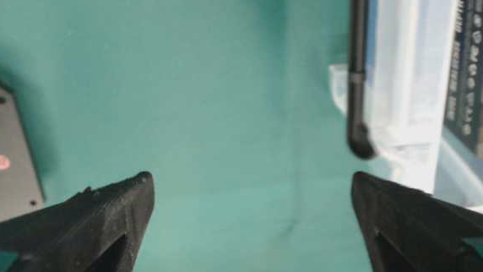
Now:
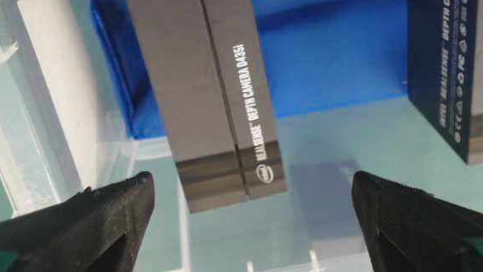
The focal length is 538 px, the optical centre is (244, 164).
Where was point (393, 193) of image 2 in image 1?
on the gripper
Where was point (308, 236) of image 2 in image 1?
out of view
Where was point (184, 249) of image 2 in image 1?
[482, 190]
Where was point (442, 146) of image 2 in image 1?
out of view
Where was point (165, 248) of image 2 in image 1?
[461, 189]
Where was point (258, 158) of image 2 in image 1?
out of view
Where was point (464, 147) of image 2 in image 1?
out of view
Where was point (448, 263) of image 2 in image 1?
on the gripper
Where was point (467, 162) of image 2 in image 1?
out of view
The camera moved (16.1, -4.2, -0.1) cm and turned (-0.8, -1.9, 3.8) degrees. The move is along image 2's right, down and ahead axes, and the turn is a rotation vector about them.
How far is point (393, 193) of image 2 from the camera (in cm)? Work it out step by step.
Match in image 1: it moves with the camera, so can't triangulate
Depth ~ 13.4 cm
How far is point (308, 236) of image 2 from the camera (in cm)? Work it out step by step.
Match in image 1: out of view, so can't triangulate
Depth ~ 27.1 cm
